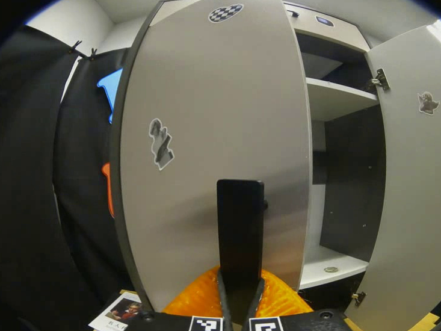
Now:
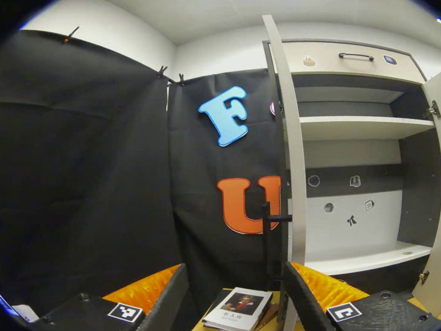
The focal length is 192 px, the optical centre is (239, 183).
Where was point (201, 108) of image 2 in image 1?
[100, 83]
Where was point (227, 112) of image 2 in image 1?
hidden
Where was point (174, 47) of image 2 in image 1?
[111, 25]
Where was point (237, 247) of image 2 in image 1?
hidden
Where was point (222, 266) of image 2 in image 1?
[115, 263]
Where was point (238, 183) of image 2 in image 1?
hidden
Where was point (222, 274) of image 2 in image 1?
[118, 271]
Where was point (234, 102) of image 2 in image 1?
hidden
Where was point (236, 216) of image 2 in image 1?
hidden
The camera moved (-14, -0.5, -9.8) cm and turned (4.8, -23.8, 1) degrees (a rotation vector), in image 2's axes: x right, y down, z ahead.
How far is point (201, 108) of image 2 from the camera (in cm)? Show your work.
In image 1: (100, 83)
Lens distortion: too large to triangulate
Depth ~ 84.5 cm
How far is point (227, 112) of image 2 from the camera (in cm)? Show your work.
In image 1: hidden, so can't triangulate
Depth ~ 82.5 cm
